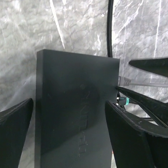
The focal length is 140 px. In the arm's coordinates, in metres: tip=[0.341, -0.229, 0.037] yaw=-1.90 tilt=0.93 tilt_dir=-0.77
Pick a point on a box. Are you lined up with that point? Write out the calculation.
Box: pixel (74, 117)
Where the gripper would land if lowered straight down: (68, 102)
Offset right in the image ≈ 0.007 m
Offset up in the image ≈ -0.017 m
Image right, in the arm's axes = (cos(yaw), sin(yaw)) = (cos(-1.90), sin(-1.90)) = (-0.323, -0.946)
Image up, in the arm's axes = (-sin(yaw), cos(yaw)) = (0.946, -0.323)
Move = offset right × image right + offset up × image up = 0.007 × (-0.323, -0.946) + (-0.017) × (0.946, -0.323) = (-0.018, -0.001) m
Goal = tip + move = (0.341, -0.229) + (-0.018, -0.001) = (0.323, -0.230) m
Length of the move = √((-0.018)² + (-0.001)²) = 0.018 m
Lined up (within 0.02 m)? 0.018 < 0.02, so yes
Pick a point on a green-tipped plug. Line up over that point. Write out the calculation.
Green-tipped plug: pixel (123, 101)
Where the gripper would land if lowered straight down: (68, 102)
Offset right in the image ≈ 0.091 m
Offset up in the image ≈ -0.007 m
Image right, in the arm's axes = (cos(yaw), sin(yaw)) = (cos(-1.90), sin(-1.90)) = (-0.323, -0.946)
Image up, in the arm's axes = (-sin(yaw), cos(yaw)) = (0.946, -0.323)
Move = offset right × image right + offset up × image up = 0.091 × (-0.323, -0.946) + (-0.007) × (0.946, -0.323) = (-0.036, -0.084) m
Goal = tip + move = (0.341, -0.229) + (-0.036, -0.084) = (0.305, -0.313) m
Length of the move = √((-0.036)² + (-0.084)²) = 0.091 m
Lined up already (within 0.02 m)? 0.091 ≥ 0.02, so no
